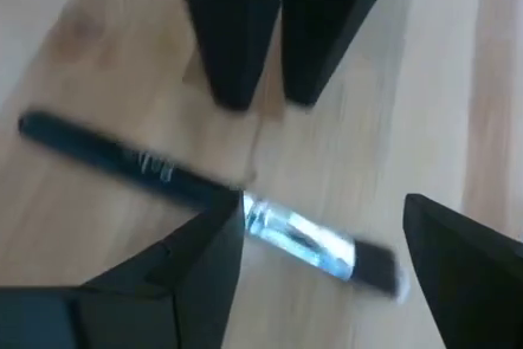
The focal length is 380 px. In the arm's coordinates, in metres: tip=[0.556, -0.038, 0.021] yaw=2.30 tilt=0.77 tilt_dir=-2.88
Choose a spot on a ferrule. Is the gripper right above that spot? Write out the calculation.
Ferrule: at (304, 236)
Spot straight below the gripper: (286, 215)
Error right in the image: about 0.007 m
Error up in the image: about -0.007 m
Image right, in the arm's axes = (cos(yaw), sin(yaw)) = (cos(2.30), sin(2.30)) = (-0.666, 0.746)
Image up, in the arm's axes = (-sin(yaw), cos(yaw)) = (-0.746, -0.666)
Move = error right * image right + error up * image up = 0.007 * (-0.666, 0.746) + (-0.007) * (-0.746, -0.666) = (0.001, 0.010) m
Target = tip + move = (0.556, -0.038) + (0.001, 0.010) = (0.557, -0.028) m
Length of the move = sqrt(0.001^2 + 0.010^2) = 0.010 m
Lined up (within 0.02 m)? 0.010 < 0.02, so yes
